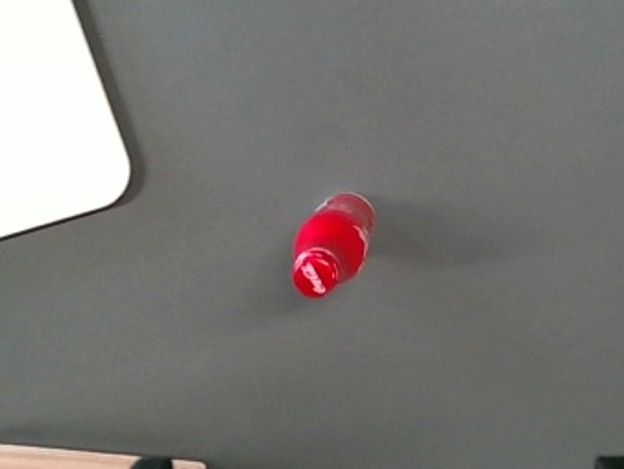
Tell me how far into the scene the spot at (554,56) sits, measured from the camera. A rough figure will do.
55 centimeters
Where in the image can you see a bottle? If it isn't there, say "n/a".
(335,242)
